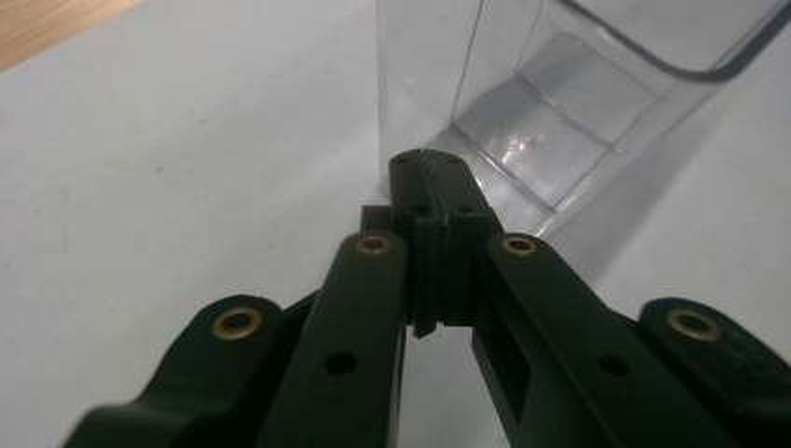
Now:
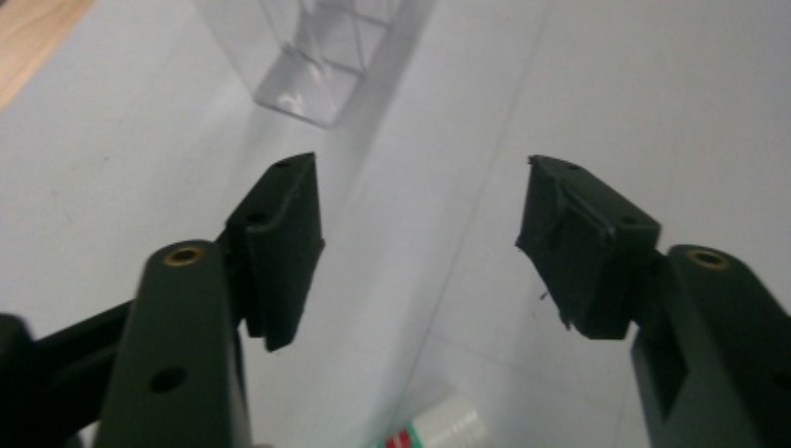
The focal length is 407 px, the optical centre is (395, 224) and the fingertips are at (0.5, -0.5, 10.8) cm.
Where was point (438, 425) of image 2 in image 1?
out of view
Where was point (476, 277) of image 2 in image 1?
out of view
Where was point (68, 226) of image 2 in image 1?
[58, 255]
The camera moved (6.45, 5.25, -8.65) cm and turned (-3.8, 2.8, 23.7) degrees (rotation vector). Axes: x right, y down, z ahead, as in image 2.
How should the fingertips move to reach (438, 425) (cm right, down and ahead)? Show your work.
Match in image 1: out of view, so can't triangulate
Depth ≈ 16.3 cm
Right of the camera = (x - centre x) × depth / focal length = (438 - 395) × 16.3 / 407 = 1.7 cm
Down from the camera = (y - centre y) × depth / focal length = (425 - 224) × 16.3 / 407 = 8.0 cm
Offset = (right, down, depth) - fingertips = (1.7, 8.0, 16.3) - (0.5, -0.5, 10.8) = (1.2, 8.5, 5.5) cm
Between the fingers? no
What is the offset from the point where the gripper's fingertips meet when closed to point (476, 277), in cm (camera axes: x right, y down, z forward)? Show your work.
Match in image 1: out of view, so can't triangulate
Depth ≈ 20.2 cm
Right of the camera = (x - centre x) × depth / focal length = (476 - 395) × 20.2 / 407 = 4.0 cm
Down from the camera = (y - centre y) × depth / focal length = (277 - 224) × 20.2 / 407 = 2.6 cm
Offset = (right, down, depth) - fingertips = (4.0, 2.6, 20.2) - (0.5, -0.5, 10.8) = (3.5, 3.1, 9.4) cm
Between the fingers? no
